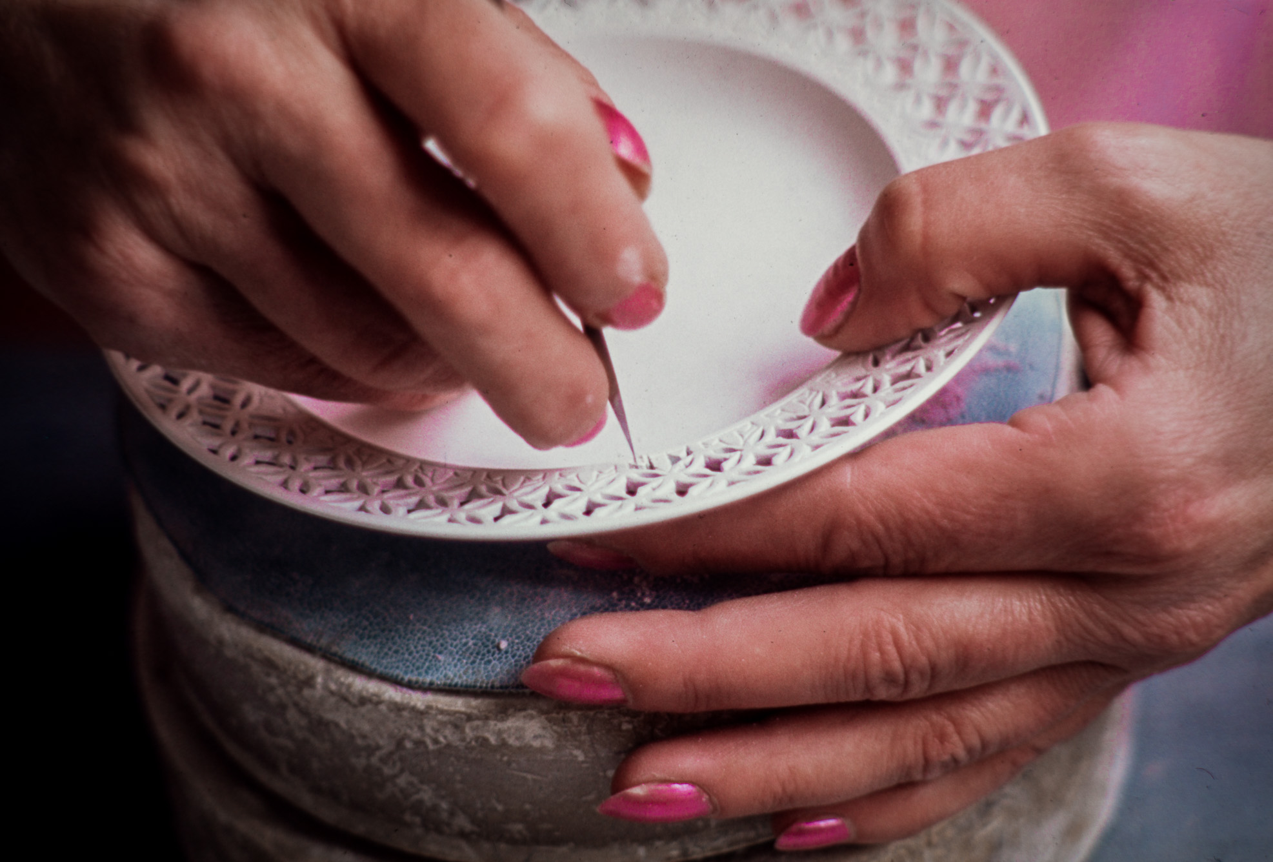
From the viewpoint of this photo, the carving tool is 165 mm away.
